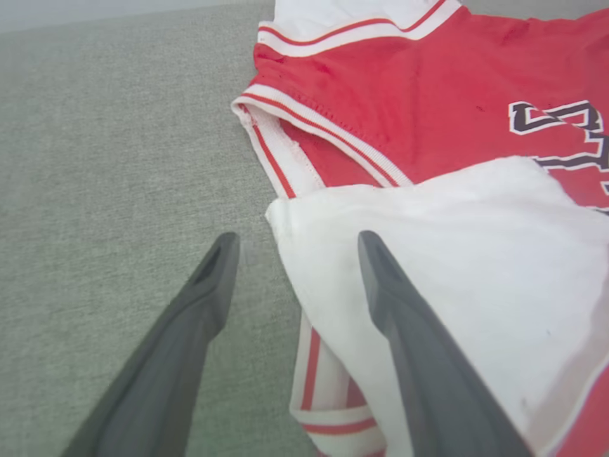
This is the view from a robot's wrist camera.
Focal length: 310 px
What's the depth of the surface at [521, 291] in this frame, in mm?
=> 123
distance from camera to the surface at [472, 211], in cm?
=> 14.0
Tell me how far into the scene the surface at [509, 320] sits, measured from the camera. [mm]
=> 118
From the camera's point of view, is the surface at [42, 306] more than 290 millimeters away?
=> no
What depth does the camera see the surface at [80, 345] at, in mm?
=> 122
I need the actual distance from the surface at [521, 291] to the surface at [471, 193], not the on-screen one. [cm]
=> 4.8
